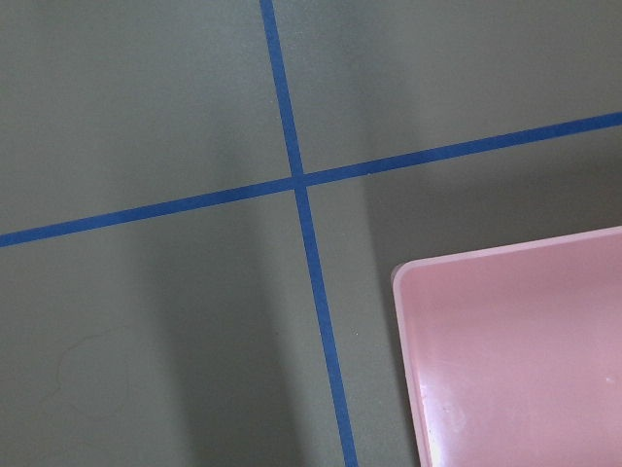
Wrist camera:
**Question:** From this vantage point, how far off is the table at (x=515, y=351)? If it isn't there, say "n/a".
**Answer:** about 0.352 m

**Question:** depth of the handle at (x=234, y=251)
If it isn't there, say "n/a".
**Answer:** n/a

